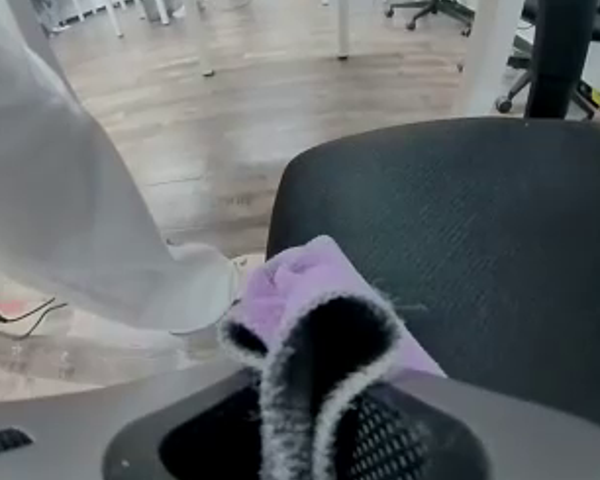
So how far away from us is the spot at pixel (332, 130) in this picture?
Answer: 0.99 m.
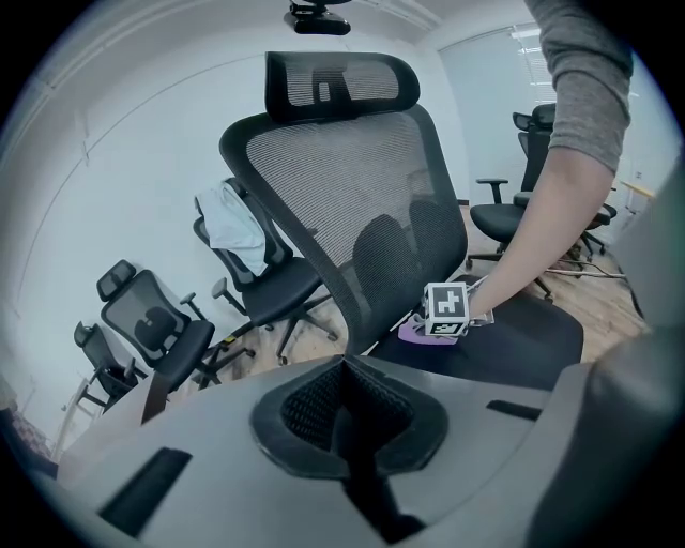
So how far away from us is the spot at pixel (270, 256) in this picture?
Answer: 1.10 m.
